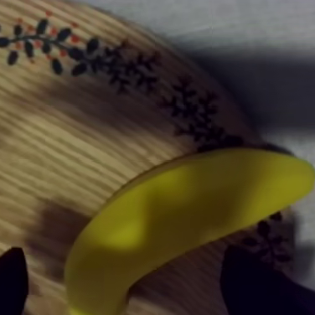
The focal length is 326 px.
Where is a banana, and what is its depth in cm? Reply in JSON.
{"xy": [189, 209], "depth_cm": 12.5}
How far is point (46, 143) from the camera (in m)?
0.17
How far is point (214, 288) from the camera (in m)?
0.17
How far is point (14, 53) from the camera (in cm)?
14.7
